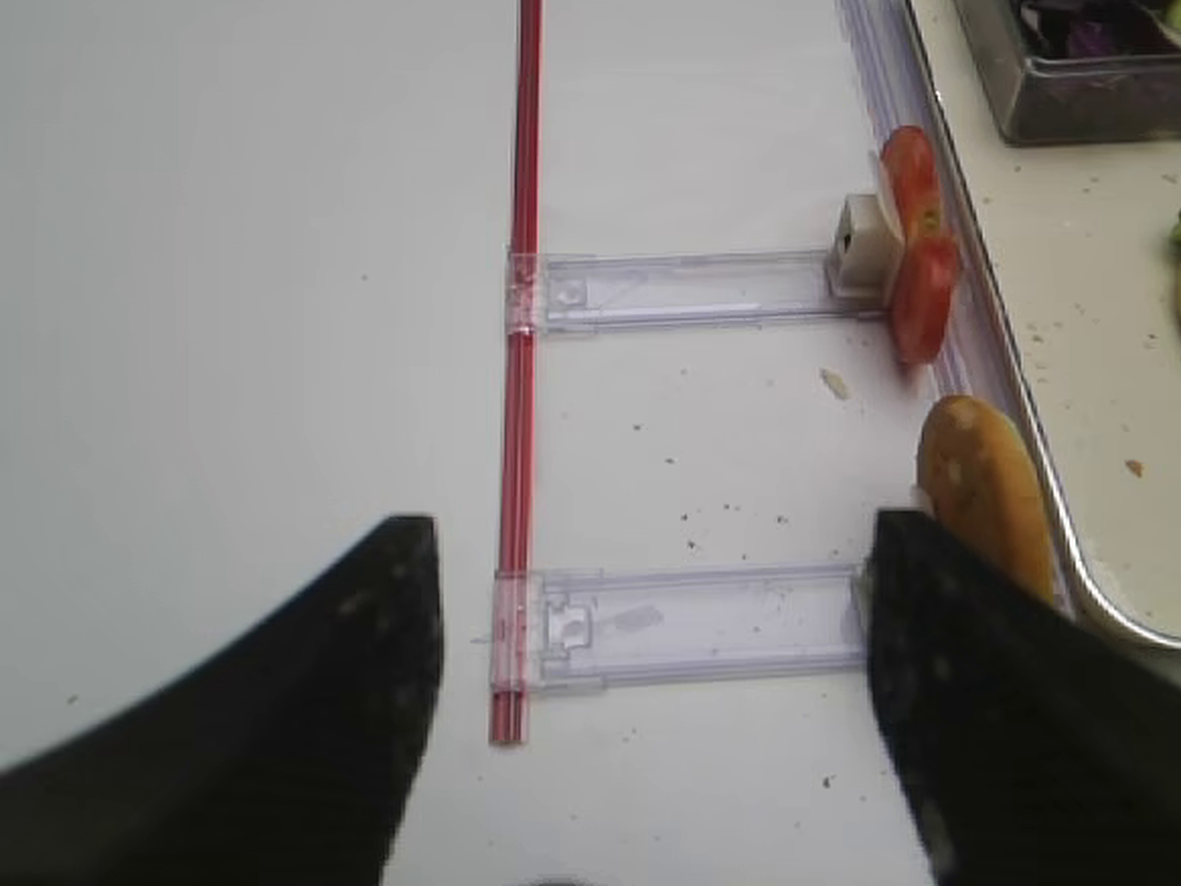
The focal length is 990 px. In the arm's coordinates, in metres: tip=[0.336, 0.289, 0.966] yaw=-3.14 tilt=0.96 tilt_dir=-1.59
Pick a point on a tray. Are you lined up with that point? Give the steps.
Tray: at (1171, 509)
Going straight down, the gripper lands at: (630, 837)
Error right in the picture ≈ 0.190 m
Error up in the picture ≈ 0.103 m
Picture right, in the arm's axes = (cos(yaw), sin(yaw)) = (cos(-3.14), sin(-3.14)) = (-1.000, -0.002)
Picture up, in the arm's axes = (-sin(yaw), cos(yaw)) = (0.002, -1.000)
Move = error right × picture right + error up × picture up = 0.190 × (-1.000, -0.002) + 0.103 × (0.002, -1.000) = (-0.190, -0.103) m
Goal = tip + move = (0.336, 0.289) + (-0.190, -0.103) = (0.146, 0.186) m
Distance to move = √((-0.190)² + (-0.103)²) = 0.216 m
Lined up (within 0.02 m)? 0.216 ≥ 0.02, so no
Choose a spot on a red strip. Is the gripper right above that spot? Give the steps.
Red strip: at (519, 378)
Going straight down, the gripper lands at: (630, 837)
Error right in the picture ≈ -0.044 m
Error up in the picture ≈ 0.161 m
Picture right, in the arm's axes = (cos(yaw), sin(yaw)) = (cos(-3.14), sin(-3.14)) = (-1.000, -0.002)
Picture up, in the arm's axes = (-sin(yaw), cos(yaw)) = (0.002, -1.000)
Move = error right × picture right + error up × picture up = -0.044 × (-1.000, -0.002) + 0.161 × (0.002, -1.000) = (0.044, -0.161) m
Goal = tip + move = (0.336, 0.289) + (0.044, -0.161) = (0.380, 0.128) m
Distance to move = √(0.044² + (-0.161)²) = 0.167 m
Lined up (within 0.02 m)? 0.167 ≥ 0.02, so no
